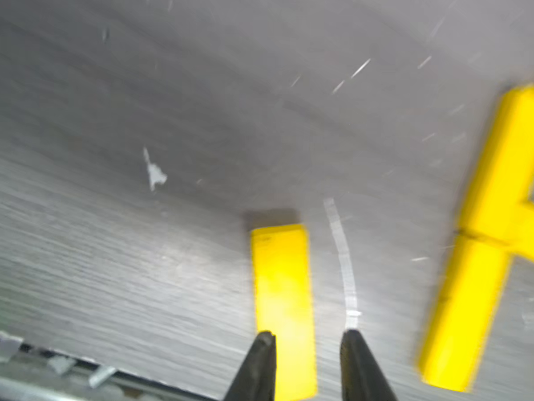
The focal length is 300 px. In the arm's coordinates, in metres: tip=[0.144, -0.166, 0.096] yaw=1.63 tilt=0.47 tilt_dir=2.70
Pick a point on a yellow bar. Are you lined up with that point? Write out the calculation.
Yellow bar: pixel (279, 244)
Spot straight below the gripper: (275, 281)
Gap right in the picture ≈ 0.002 m
Gap up in the picture ≈ 0.018 m
Picture right, in the arm's axes = (cos(yaw), sin(yaw)) = (cos(1.63), sin(1.63)) = (-0.059, 0.998)
Picture up, in the arm's axes = (-sin(yaw), cos(yaw)) = (-0.998, -0.059)
Move = gap right × picture right + gap up × picture up = 0.002 × (-0.059, 0.998) + 0.018 × (-0.998, -0.059) = (-0.018, 0.001) m
Target = tip + move = (0.144, -0.166) + (-0.018, 0.001) = (0.126, -0.165) m
Length of the move = √((-0.018)² + 0.001²) = 0.018 m
Lined up (within 0.02 m)? 0.018 < 0.02, so yes
